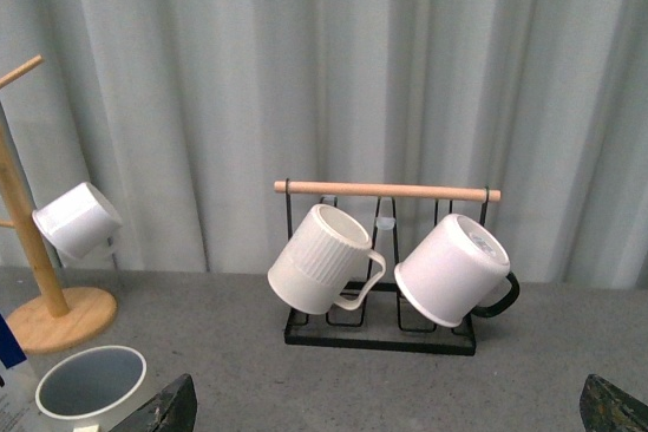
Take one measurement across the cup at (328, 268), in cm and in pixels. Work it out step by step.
Physical size ≈ 11.4 cm
Opposite edges: (300, 310), (359, 223)
Size in pixels = √((359 − 300)² + (310 − 223)²) = 105 px
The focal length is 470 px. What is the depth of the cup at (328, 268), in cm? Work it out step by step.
Distance from the camera = focal length × physical size ÷ size in pixels = 470 × 11.4 ÷ 105 = 51.0 cm
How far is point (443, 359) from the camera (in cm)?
54.1
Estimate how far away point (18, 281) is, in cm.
68.9
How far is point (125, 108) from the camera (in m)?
0.571
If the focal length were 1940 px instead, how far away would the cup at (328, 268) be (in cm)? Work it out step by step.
Distance from the camera = focal length × physical size ÷ size in pixels = 1940 × 11.4 ÷ 105 = 210.6 cm
